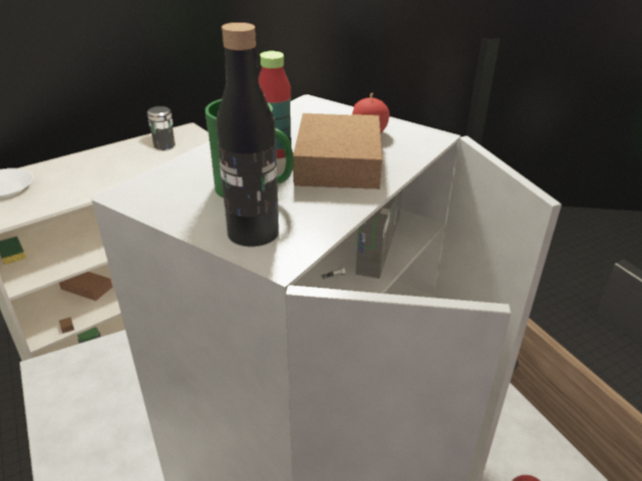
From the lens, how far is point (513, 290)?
0.837 meters

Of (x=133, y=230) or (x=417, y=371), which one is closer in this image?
(x=417, y=371)

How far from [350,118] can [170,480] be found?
72.8 centimetres

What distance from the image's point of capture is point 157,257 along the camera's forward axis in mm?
695

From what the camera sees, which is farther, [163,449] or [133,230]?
[163,449]

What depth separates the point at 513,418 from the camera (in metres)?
1.248

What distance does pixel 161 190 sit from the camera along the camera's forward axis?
74.0cm

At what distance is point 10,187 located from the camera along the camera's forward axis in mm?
1570

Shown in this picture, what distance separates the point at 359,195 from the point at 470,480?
0.681m

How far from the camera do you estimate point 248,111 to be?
0.556m

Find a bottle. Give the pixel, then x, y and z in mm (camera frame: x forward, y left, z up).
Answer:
(247,144), at (568, 73, 96)

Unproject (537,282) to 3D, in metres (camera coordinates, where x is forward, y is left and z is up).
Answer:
(0.796, -0.311, -0.060)

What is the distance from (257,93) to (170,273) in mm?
261

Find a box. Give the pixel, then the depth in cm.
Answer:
[377,237], 81.6 cm

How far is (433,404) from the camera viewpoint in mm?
637

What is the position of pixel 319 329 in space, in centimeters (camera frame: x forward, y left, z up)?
(59.3, 0.1, -9.3)

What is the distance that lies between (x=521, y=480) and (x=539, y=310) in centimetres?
174.5

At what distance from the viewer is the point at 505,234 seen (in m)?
0.829

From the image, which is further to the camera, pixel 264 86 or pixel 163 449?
pixel 163 449
